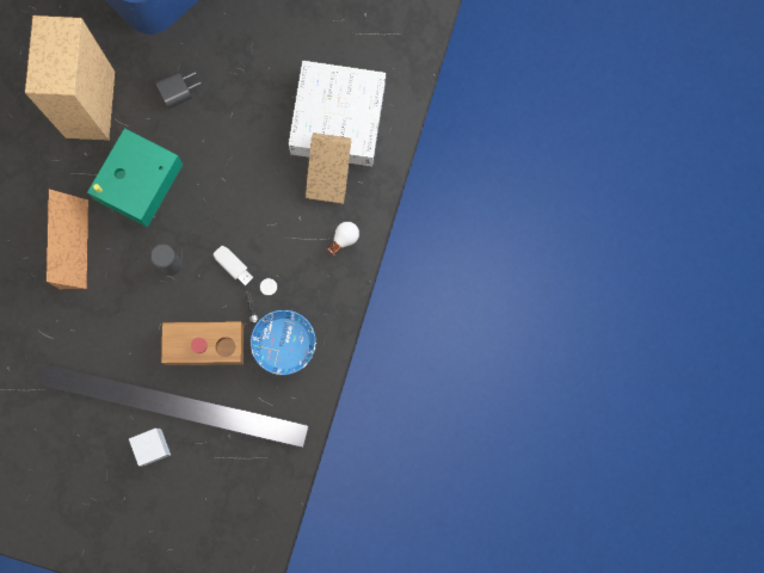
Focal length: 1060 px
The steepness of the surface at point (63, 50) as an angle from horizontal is 0 degrees.
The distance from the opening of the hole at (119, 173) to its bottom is 0.4 inches.
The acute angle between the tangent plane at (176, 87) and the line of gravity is 89 degrees.
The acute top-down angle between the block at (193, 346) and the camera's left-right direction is 1 degree.
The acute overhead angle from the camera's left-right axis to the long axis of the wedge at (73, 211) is 88 degrees.
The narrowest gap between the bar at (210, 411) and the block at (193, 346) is 1.1 inches.
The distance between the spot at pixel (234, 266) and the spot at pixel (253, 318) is 2.4 inches.
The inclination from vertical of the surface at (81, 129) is 0 degrees.
